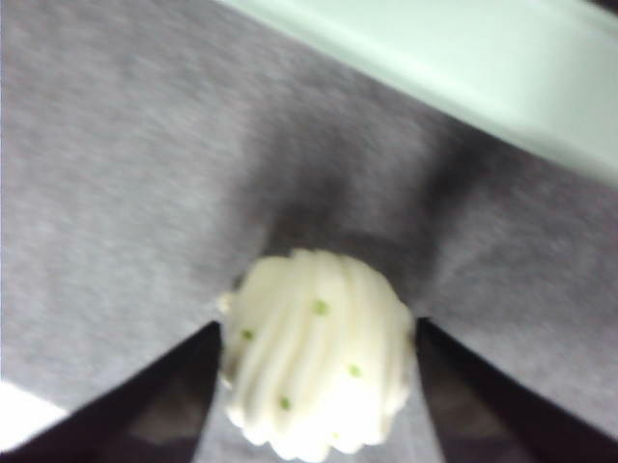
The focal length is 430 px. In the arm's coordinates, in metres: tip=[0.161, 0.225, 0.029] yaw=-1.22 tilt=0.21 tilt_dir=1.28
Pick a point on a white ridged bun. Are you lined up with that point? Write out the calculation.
White ridged bun: pixel (318, 365)
Going straight down, the gripper lands at: (320, 334)
Error right in the picture: about 0.004 m
Error up in the picture: about 0.005 m (measured parallel to the ground, though from here the point appears below the landing spot)
Picture right, in the arm's axes = (cos(yaw), sin(yaw)) = (cos(-1.22), sin(-1.22)) = (0.344, -0.939)
Picture up, in the arm's axes = (-sin(yaw), cos(yaw)) = (0.939, 0.344)
Move = error right * picture right + error up * picture up = 0.004 * (0.344, -0.939) + 0.005 * (0.939, 0.344) = (0.006, -0.002) m
Target = tip + move = (0.161, 0.225) + (0.006, -0.002) = (0.167, 0.223) m
Length of the move = sqrt(0.006^2 + (-0.002)^2) = 0.006 m
Lined up (within 0.02 m)? 0.006 < 0.02, so yes
